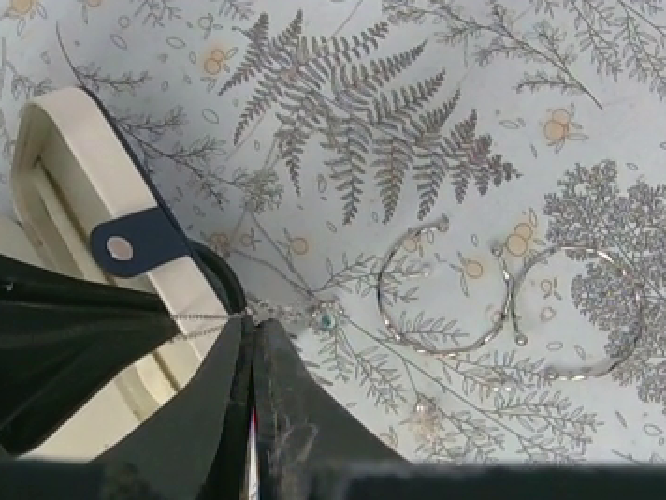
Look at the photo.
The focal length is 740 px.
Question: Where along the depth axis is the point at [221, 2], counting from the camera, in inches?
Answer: 15 inches

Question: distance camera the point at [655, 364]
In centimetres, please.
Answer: 37 centimetres

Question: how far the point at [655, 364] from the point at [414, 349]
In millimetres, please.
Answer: 115 millimetres

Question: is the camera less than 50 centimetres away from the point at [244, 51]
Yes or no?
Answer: yes

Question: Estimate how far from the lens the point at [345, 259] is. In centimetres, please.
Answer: 38 centimetres

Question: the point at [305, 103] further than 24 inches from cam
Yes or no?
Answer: no

